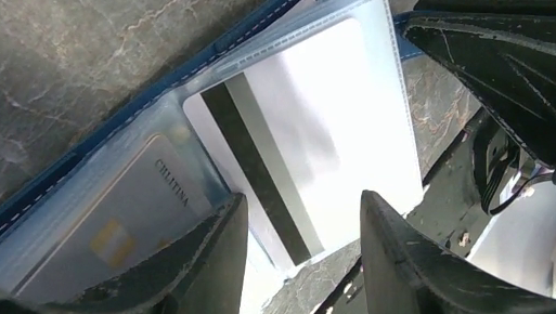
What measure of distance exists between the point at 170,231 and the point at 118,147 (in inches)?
1.07

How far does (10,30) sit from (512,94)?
16.5 cm

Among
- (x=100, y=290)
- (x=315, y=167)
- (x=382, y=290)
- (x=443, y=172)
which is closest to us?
(x=100, y=290)

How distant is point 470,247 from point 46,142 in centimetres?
31.5

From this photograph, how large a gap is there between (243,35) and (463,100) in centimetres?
17.3

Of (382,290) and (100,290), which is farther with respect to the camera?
(382,290)

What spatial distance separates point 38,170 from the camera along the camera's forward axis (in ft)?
0.362

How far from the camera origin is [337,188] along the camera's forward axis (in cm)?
16.4

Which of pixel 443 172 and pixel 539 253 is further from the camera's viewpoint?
pixel 539 253

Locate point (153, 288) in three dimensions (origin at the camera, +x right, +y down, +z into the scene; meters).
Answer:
(-0.020, 0.021, 0.078)

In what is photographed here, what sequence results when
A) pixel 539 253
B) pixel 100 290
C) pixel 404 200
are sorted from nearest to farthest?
pixel 100 290
pixel 404 200
pixel 539 253

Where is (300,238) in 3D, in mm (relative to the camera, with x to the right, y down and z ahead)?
(8, 29, 169)

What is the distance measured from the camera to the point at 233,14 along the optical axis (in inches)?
5.23

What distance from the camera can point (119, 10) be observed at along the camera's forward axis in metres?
0.111

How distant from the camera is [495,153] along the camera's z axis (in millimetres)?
305

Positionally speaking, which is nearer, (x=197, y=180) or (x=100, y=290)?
(x=100, y=290)

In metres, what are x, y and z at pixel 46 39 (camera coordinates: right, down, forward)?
(-0.049, -0.025, 0.102)

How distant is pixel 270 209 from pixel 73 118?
6.8 centimetres

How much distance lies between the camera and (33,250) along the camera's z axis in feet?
0.346

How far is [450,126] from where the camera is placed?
0.260 m

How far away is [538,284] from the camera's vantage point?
24.29 inches

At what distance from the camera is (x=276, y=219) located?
0.160 meters

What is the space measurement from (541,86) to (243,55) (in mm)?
107
